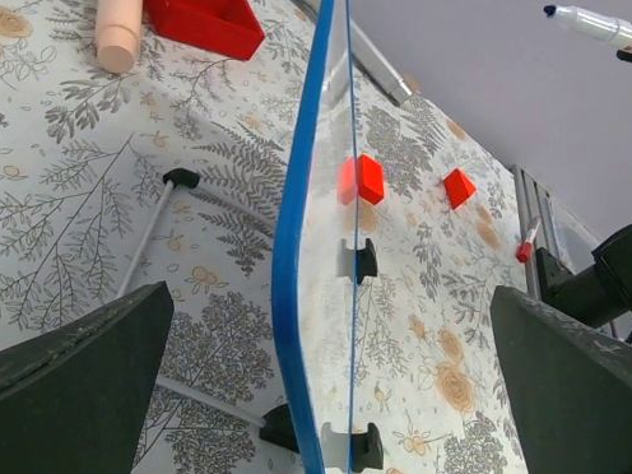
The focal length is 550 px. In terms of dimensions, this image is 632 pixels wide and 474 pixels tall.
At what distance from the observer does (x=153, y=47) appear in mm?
451

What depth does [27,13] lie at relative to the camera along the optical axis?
383mm

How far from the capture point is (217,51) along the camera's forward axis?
1.655 feet

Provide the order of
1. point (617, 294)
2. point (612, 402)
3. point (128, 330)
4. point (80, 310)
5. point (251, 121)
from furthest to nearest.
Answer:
1. point (617, 294)
2. point (251, 121)
3. point (80, 310)
4. point (128, 330)
5. point (612, 402)

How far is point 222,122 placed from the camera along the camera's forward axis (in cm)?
44.8

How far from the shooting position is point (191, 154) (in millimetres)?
401

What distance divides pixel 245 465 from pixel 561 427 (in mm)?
215

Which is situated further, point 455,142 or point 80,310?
point 455,142

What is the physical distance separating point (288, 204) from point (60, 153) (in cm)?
24.7

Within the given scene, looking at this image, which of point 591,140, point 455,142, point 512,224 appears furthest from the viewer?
point 591,140

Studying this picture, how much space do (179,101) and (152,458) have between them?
0.272 meters

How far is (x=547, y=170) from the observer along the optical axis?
0.861 metres

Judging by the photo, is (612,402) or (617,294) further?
(617,294)

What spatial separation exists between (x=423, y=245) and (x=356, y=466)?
0.268m

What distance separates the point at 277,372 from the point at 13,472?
0.258 meters

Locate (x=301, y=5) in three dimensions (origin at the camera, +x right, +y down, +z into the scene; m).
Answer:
(-0.018, -0.300, 0.706)

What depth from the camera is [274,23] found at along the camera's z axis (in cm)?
62.3

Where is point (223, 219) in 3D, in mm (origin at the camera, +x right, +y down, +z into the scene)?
(-64, -12, 382)

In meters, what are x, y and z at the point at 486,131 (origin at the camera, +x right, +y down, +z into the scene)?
(0.265, -0.164, 0.841)

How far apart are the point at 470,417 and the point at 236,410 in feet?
0.693

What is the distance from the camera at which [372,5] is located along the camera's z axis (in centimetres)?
76.7

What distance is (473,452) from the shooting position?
39.6 cm

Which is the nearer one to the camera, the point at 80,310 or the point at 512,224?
the point at 80,310
